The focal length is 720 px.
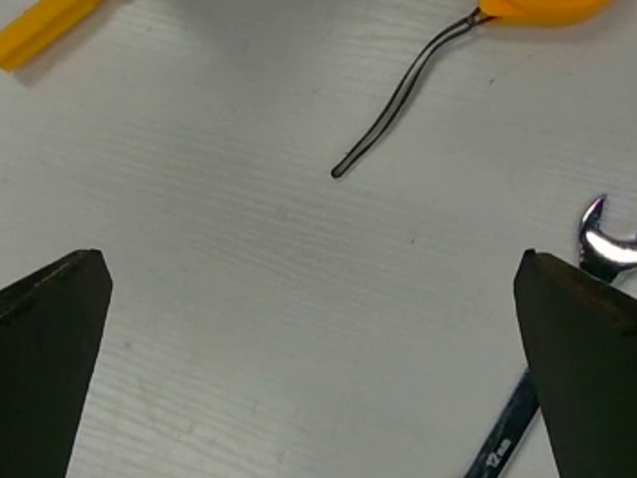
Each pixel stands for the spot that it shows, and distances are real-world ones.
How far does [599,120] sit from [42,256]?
236mm

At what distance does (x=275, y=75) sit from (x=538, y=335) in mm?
185

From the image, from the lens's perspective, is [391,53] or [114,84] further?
[114,84]

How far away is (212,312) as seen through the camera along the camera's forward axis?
29.5 cm

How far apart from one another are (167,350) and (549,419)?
19.8cm

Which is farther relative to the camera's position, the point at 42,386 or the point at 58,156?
the point at 58,156

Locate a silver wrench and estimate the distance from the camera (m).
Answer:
[503,440], 0.270 m

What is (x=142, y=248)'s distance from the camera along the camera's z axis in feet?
0.988

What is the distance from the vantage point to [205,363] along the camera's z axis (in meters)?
0.296

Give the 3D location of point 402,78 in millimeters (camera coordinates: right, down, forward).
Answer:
(33, -63, 274)

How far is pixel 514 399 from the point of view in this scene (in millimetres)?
270

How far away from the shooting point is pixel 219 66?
29.4cm

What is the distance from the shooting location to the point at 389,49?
0.280 m

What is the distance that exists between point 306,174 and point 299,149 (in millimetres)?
11

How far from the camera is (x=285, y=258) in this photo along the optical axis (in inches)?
11.38

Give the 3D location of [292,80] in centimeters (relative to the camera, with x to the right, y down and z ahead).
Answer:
(-1.1, -6.5, 28.8)

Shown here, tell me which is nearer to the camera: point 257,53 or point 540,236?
point 540,236

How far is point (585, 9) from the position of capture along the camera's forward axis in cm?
24.9

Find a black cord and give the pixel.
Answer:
[411, 80]
